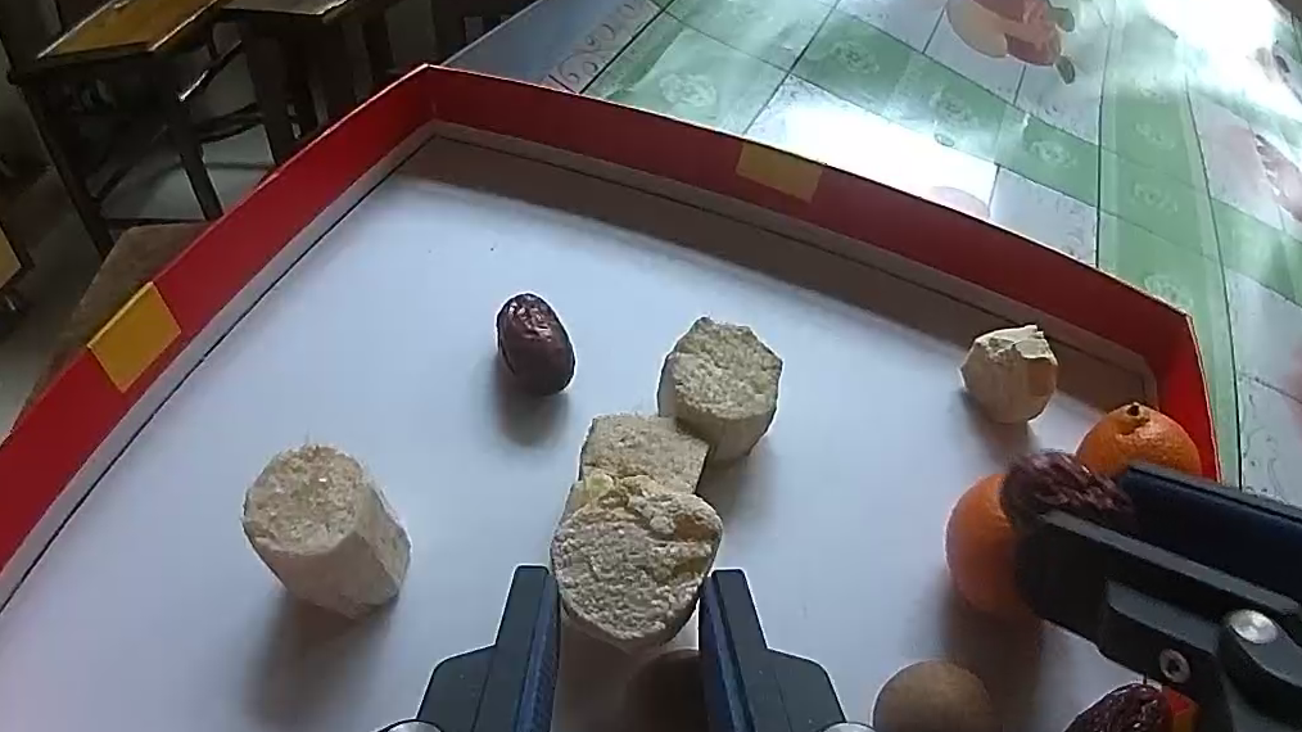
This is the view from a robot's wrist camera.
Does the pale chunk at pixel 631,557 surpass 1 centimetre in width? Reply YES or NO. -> YES.
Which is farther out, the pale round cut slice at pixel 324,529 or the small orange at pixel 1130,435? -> small orange
